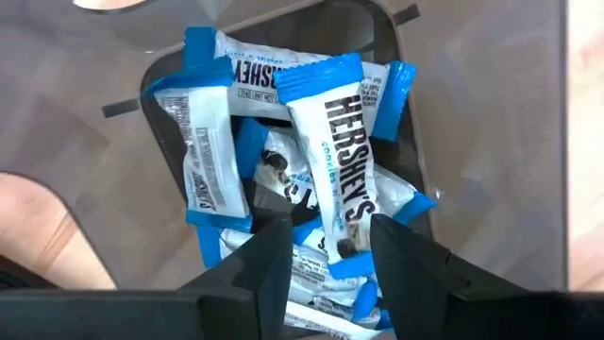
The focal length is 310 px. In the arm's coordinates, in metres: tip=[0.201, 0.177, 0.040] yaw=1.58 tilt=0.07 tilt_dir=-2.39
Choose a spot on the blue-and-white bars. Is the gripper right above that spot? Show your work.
Blue-and-white bars: pixel (332, 150)
Where the gripper would land: (331, 211)
Gap right in the picture ≈ 0.000 m
Gap up in the picture ≈ 0.025 m
Picture right, in the arm's axes = (cos(yaw), sin(yaw)) = (cos(1.58), sin(1.58)) = (-0.009, 1.000)
Picture up, in the arm's axes = (-sin(yaw), cos(yaw)) = (-1.000, -0.009)
Move = gap right × picture right + gap up × picture up = 0.000 × (-0.009, 1.000) + 0.025 × (-1.000, -0.009) = (-0.025, 0.000) m
Target = tip + move = (0.201, 0.177) + (-0.025, 0.000) = (0.176, 0.177) m
Distance to move = √((-0.025)² + 0.000²) = 0.025 m
Lined up (within 0.02 m)? 0.025 ≥ 0.02, so no
